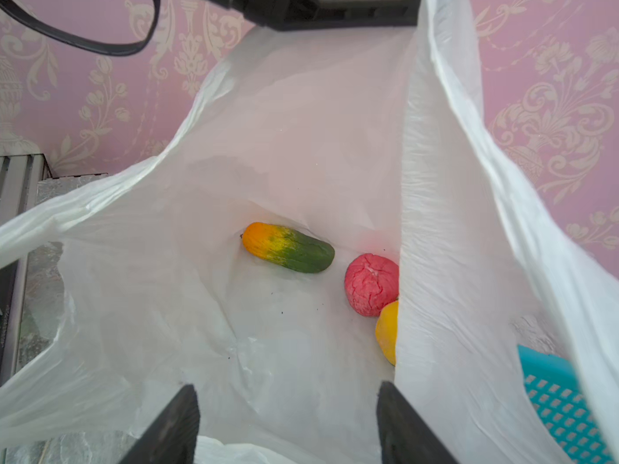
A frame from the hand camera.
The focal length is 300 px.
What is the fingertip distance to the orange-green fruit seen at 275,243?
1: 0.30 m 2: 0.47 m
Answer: 1
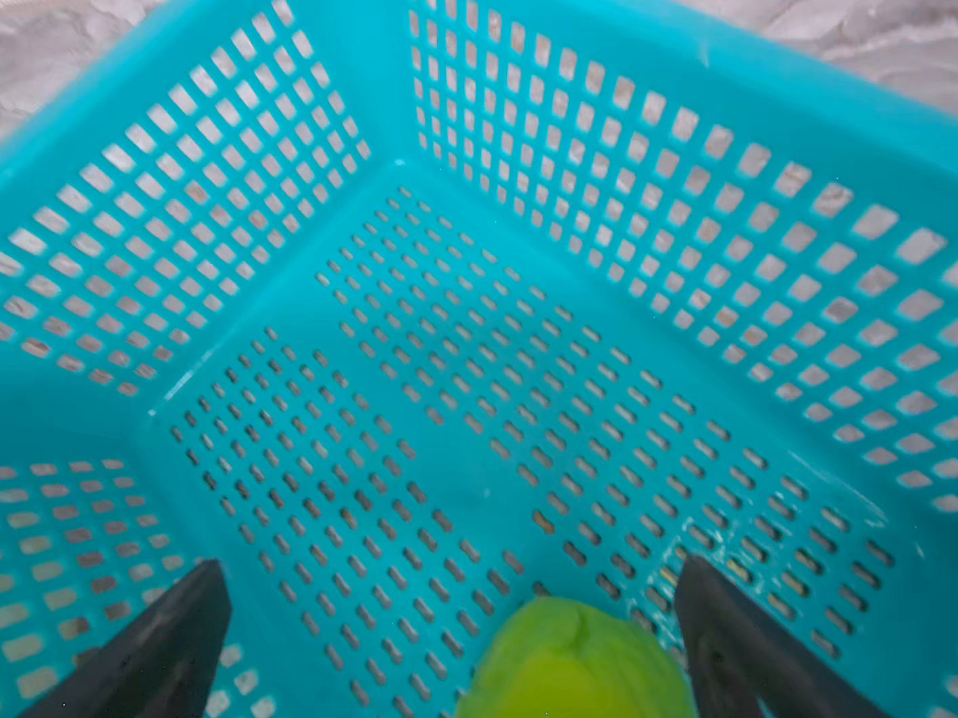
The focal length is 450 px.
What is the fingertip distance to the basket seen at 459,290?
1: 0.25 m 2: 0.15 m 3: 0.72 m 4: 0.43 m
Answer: 2
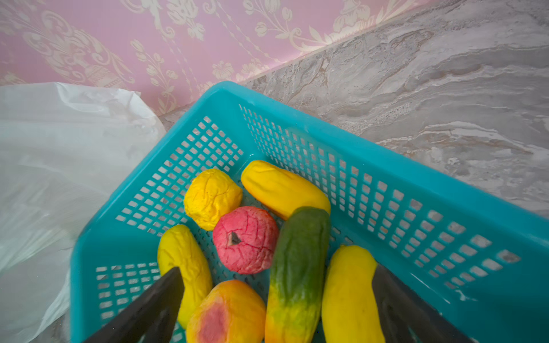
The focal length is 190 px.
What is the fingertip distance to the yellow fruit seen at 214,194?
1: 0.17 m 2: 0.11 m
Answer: 1
